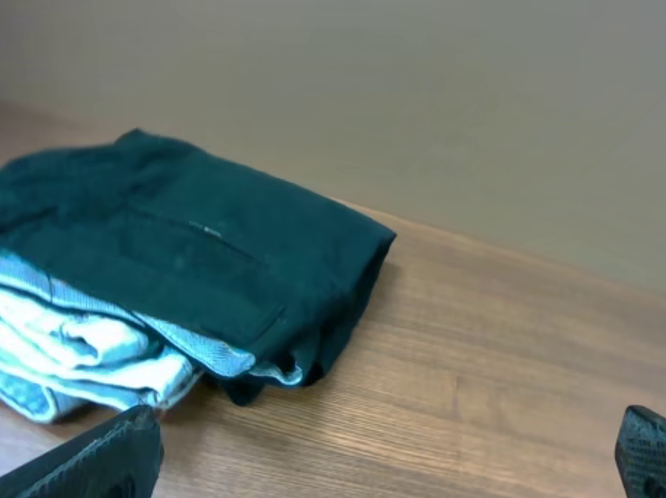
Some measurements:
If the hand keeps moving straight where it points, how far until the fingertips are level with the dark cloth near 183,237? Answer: About 0.228 m.
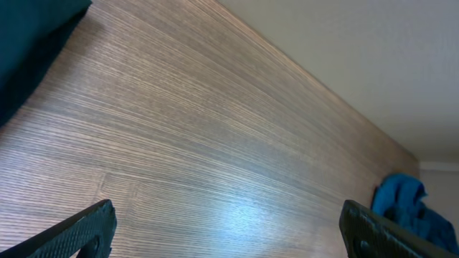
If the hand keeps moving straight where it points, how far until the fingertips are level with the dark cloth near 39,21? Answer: About 0.126 m.
